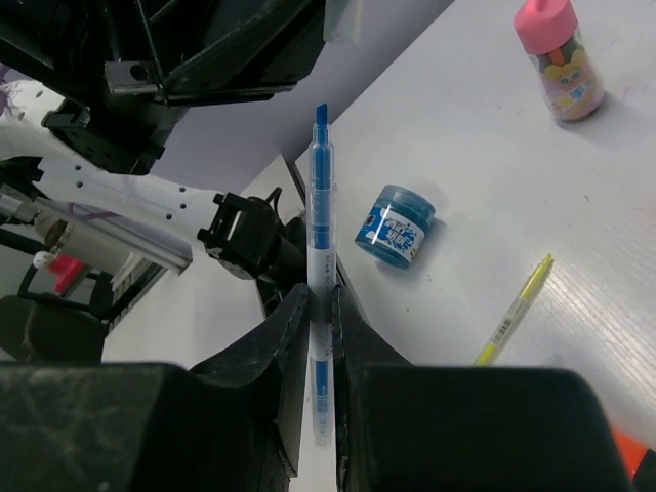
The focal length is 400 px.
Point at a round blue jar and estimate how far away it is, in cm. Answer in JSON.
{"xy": [394, 228], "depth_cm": 40.7}
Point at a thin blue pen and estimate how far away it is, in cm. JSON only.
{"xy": [320, 215], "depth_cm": 12.9}
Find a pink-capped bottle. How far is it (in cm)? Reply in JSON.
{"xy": [559, 67], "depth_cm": 34.2}
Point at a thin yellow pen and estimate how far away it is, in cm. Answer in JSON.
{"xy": [518, 302], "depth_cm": 34.0}
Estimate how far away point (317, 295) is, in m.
0.140
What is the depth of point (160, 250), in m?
0.777
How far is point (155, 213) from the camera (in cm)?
43.9
